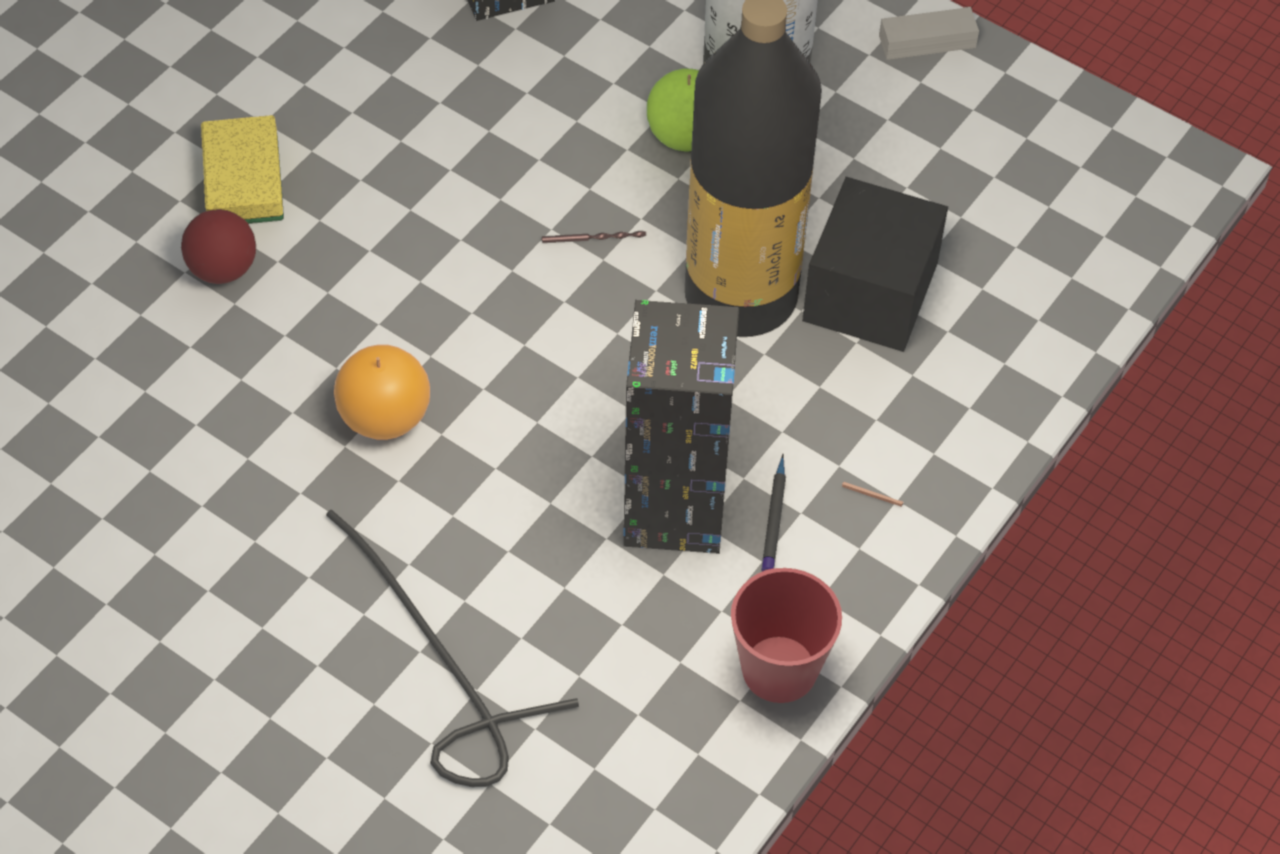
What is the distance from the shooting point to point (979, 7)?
3.12m

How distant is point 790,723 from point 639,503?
0.18 metres

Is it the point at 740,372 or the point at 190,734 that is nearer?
the point at 190,734

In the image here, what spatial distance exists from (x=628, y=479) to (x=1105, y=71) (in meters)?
1.60

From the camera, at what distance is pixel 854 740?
2537 millimetres

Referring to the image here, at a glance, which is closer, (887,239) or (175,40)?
(887,239)

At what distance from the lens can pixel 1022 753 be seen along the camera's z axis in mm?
2532

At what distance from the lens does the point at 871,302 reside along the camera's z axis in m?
1.80

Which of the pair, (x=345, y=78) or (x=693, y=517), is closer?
(x=693, y=517)

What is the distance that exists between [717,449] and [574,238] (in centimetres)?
32.6

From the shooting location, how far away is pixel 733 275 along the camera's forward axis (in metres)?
1.78

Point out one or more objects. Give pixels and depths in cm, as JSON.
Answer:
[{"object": "sponge", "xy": [243, 168], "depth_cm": 189.1}, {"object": "ball", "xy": [218, 246], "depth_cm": 181.7}]

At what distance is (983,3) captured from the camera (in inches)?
122.87

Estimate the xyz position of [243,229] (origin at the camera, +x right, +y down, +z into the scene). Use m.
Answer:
(-0.300, -0.149, 1.830)

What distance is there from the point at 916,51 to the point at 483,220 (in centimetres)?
39.3

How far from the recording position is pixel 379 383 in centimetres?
173.6

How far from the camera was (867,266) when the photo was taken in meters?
1.79

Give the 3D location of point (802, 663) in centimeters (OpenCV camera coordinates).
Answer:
(10.7, 15.6, 160.0)
